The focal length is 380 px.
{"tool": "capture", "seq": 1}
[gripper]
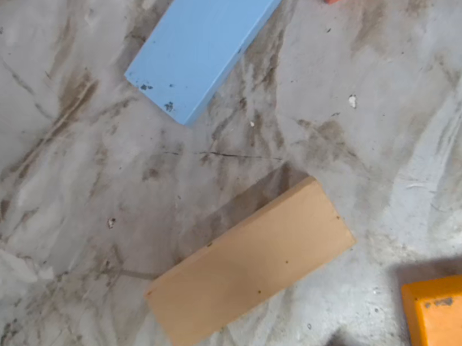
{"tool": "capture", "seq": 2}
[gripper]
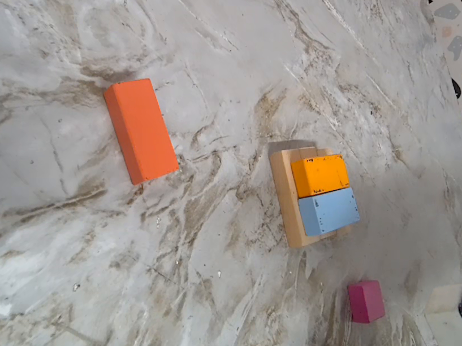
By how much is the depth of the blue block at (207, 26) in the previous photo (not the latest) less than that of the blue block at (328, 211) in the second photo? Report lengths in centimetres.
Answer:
18.0 cm
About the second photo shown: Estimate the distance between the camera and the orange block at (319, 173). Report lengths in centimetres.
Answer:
31.8 cm
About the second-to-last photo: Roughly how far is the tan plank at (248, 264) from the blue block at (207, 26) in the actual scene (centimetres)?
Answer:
7.9 cm
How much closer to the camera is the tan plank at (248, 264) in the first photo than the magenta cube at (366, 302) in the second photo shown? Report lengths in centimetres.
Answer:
20.5 cm
